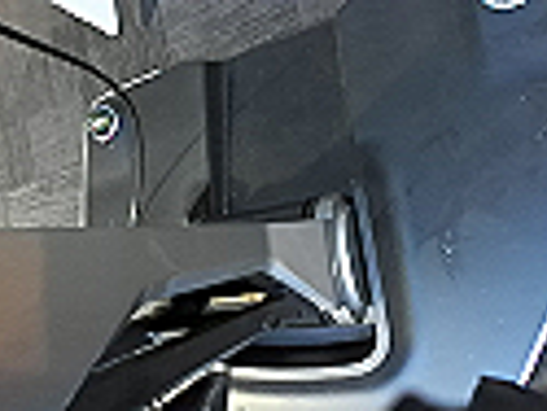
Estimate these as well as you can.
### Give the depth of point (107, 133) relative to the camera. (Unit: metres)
0.576 metres

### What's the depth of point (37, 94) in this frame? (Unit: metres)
1.011 metres

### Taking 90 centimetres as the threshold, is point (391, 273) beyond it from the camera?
no

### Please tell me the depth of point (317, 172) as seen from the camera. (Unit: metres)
0.459 metres

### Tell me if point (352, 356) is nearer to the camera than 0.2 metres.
no

